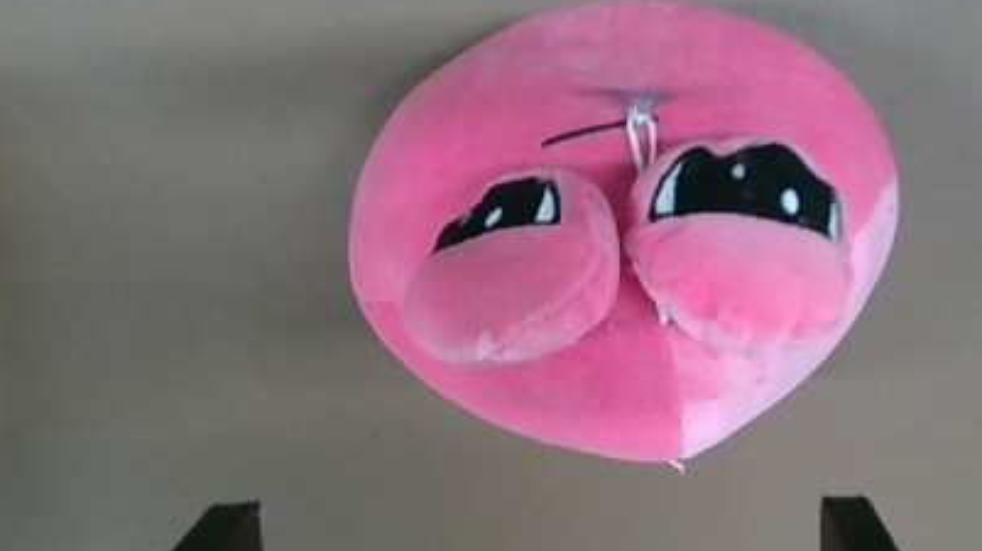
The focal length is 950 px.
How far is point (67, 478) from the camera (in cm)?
43.5
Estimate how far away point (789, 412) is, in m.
0.41
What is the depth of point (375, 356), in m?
0.42
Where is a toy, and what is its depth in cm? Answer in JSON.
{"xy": [625, 219], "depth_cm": 23.8}
